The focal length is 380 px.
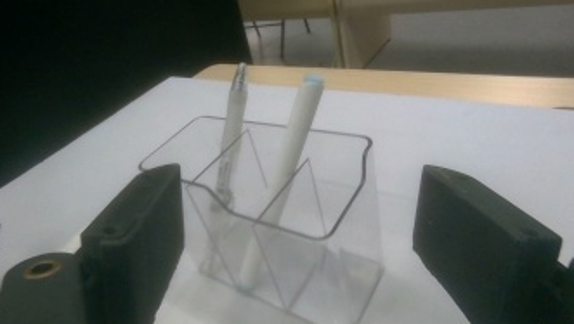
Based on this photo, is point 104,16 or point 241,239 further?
point 104,16

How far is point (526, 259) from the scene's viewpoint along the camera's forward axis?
69 millimetres

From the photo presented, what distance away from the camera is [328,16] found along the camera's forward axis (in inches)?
71.21

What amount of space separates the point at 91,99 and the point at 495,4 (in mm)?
1583

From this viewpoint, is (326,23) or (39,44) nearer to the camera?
(39,44)

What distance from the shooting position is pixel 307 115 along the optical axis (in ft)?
0.671

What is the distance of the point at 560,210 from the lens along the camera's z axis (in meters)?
0.263

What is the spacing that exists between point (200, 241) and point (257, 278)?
0.145ft

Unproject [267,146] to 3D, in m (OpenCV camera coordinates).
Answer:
(-0.013, -0.010, 0.243)

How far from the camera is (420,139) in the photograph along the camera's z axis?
1.169 feet

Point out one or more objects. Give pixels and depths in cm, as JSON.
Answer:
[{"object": "holder", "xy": [332, 141], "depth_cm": 21.3}, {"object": "pens", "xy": [292, 144], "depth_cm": 21.3}]

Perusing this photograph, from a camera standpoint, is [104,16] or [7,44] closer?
[7,44]

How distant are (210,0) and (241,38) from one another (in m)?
0.219

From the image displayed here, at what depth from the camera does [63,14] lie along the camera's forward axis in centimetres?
116.1

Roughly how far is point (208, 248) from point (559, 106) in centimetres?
36.7

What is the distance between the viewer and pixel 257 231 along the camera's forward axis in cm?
19.2

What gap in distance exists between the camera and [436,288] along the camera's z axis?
0.772ft

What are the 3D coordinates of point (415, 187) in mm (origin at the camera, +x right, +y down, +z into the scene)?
(102, 21, 307)
